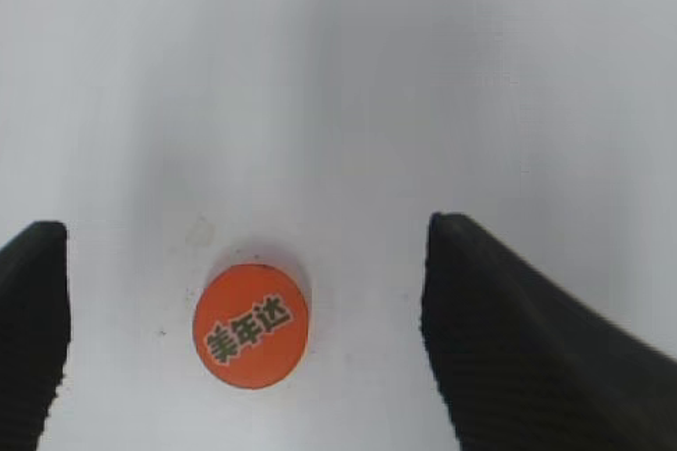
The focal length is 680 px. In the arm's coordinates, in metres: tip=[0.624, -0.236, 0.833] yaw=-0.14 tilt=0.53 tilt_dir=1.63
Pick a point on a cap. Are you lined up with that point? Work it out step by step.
Cap: pixel (250, 325)
Going straight down, the gripper lands at: (268, 245)
Gap right in the image ≈ -0.004 m
Gap up in the image ≈ -0.017 m
Image right, in the arm's axes = (cos(yaw), sin(yaw)) = (cos(-0.14), sin(-0.14)) = (0.990, -0.140)
Image up, in the arm's axes = (-sin(yaw), cos(yaw)) = (0.140, 0.990)
Move = gap right × image right + gap up × image up = -0.004 × (0.990, -0.140) + (-0.017) × (0.140, 0.990) = (-0.006, -0.016) m
New position = tip + move = (0.624, -0.236) + (-0.006, -0.016) = (0.618, -0.252) m
Length of the move = √((-0.006)² + (-0.016)²) = 0.017 m
Lined up (within 0.02 m)? 0.017 < 0.02, so yes
